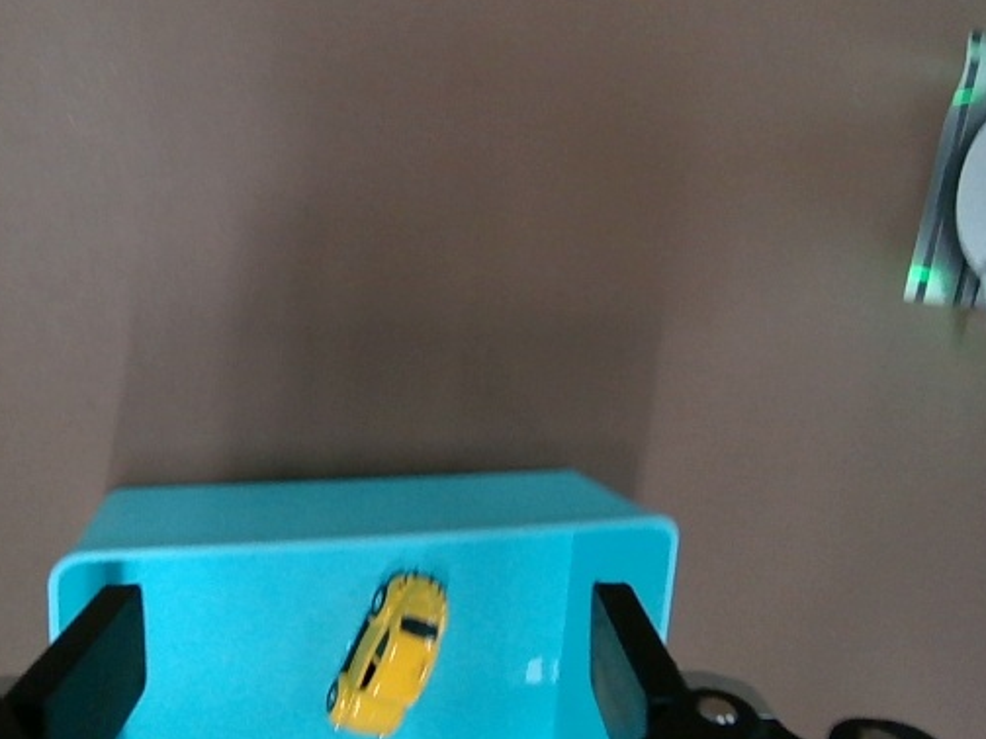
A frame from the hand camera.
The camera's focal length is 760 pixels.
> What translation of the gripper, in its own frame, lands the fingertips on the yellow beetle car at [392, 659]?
left: 0.005 m, down: 0.167 m and forward: 0.267 m
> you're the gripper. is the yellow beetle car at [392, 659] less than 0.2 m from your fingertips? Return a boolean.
false
